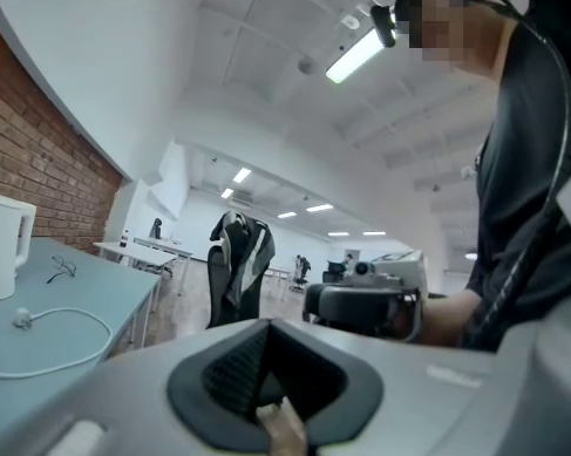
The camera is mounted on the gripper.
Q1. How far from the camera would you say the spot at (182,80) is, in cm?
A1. 155.3

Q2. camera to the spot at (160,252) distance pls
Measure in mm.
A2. 1578

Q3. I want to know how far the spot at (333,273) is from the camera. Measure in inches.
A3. 90.9

